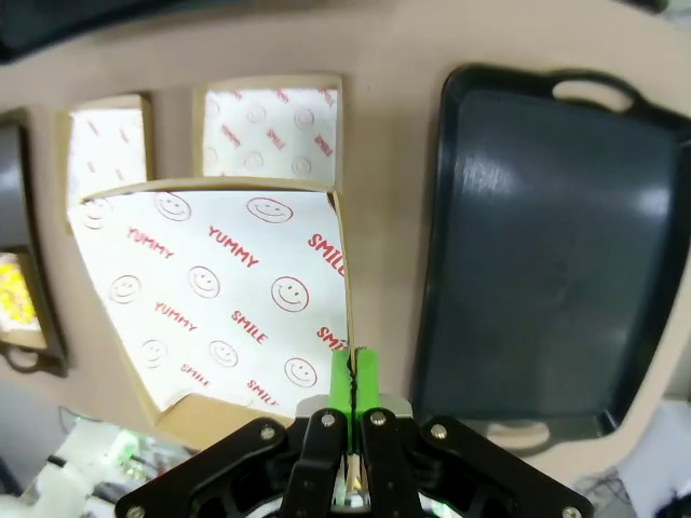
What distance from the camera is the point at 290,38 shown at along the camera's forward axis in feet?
0.99

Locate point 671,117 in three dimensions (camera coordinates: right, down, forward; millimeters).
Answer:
(312, -144, 262)

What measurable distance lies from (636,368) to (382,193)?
0.36 m

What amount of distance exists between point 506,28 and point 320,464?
13.85 inches

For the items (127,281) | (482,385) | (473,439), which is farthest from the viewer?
(482,385)

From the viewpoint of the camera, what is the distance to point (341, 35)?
0.980 ft

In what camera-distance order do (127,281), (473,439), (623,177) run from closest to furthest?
(473,439) < (127,281) < (623,177)

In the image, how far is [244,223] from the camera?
141 mm

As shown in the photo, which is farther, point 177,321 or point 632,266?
point 632,266

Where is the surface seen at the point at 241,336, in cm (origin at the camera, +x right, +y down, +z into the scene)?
(-4.5, 3.0, 16.4)

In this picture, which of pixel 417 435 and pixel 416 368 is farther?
pixel 416 368

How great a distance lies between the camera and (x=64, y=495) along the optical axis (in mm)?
524

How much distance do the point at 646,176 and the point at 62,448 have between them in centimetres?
105.6

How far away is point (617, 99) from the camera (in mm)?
278

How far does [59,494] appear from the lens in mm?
518

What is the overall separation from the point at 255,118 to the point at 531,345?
35.7cm

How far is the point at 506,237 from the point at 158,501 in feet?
1.12

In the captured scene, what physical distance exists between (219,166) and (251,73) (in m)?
0.09

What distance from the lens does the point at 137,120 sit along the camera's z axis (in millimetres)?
342

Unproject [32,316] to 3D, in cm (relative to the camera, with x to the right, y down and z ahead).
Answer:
(-43.5, 6.9, 41.7)

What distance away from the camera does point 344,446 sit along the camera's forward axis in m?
0.10

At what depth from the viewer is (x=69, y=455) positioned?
0.59m

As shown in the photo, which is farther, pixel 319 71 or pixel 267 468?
pixel 319 71
